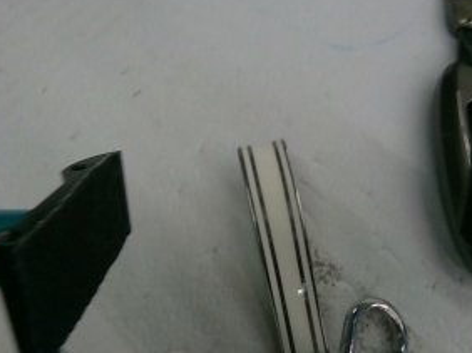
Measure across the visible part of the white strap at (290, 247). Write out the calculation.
Actual size ≈ 1.5 cm
Endpoints: (263, 254), (309, 244)
Apparent size = √((309 − 263)² + (254 − 244)²) = 47 px
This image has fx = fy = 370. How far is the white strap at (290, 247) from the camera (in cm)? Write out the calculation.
Depth = focal length × actual size ÷ apparent size = 370 × 1.5 ÷ 47 = 11.8 cm
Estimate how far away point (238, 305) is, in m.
0.125
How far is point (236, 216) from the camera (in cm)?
13.9
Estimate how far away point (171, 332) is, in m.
0.122
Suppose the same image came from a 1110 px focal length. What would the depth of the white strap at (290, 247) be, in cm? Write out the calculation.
Depth = focal length × actual size ÷ apparent size = 1110 × 1.5 ÷ 47 = 35.4 cm
